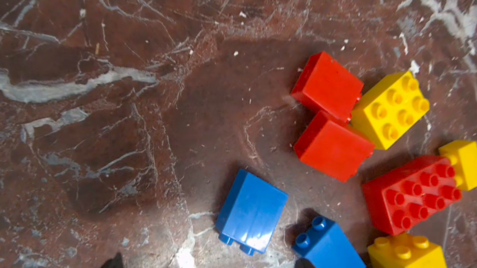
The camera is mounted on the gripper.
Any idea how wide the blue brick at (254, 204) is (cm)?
3.5 centimetres
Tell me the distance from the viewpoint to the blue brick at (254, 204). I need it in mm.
173 millimetres
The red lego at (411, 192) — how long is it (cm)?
6.7 centimetres
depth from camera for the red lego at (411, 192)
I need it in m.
0.192 metres
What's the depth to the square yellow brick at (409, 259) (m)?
0.183 metres
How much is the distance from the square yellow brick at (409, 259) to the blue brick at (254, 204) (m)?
0.110 metres
